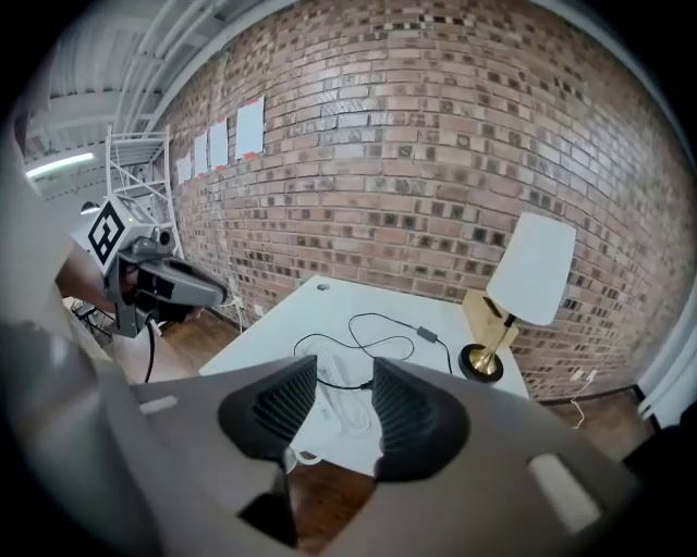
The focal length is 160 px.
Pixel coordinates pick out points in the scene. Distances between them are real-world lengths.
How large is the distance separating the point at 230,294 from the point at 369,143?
55.33 inches

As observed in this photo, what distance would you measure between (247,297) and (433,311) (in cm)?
118.3

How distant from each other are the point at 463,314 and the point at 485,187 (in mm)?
459

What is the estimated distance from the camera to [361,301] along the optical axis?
0.604 m

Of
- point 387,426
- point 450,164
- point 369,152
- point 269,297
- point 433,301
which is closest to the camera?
point 387,426

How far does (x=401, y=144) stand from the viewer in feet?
1.485

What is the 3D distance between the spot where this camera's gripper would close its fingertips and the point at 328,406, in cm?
22.7

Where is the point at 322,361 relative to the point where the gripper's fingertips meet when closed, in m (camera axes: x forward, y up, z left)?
(0.228, -0.133, 0.048)

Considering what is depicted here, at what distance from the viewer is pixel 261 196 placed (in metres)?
0.718

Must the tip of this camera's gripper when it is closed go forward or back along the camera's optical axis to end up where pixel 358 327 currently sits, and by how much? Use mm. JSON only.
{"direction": "forward", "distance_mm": 373}

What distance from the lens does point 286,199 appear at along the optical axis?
26.80 inches

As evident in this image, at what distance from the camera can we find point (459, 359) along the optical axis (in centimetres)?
35.8

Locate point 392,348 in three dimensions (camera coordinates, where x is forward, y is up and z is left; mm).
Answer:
(410, -192, -119)

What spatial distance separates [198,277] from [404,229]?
595 mm

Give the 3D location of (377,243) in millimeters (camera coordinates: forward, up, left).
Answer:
(628, 132, -114)

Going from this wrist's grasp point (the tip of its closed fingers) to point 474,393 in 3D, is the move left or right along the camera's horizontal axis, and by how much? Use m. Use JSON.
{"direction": "right", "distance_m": 0.059}

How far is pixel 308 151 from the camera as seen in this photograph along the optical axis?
560 millimetres

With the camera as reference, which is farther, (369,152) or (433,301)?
(433,301)

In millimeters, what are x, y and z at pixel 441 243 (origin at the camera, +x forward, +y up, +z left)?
(544, 123, -339)

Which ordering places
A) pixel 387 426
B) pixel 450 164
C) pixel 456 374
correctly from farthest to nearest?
pixel 450 164
pixel 456 374
pixel 387 426

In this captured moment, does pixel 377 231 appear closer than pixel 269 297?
Yes

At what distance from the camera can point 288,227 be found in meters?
0.739

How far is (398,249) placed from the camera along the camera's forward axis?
24.03 inches

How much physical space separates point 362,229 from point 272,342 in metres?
0.498

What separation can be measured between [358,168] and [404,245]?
0.333 m

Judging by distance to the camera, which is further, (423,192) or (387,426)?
(423,192)

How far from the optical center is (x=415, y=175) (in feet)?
1.586
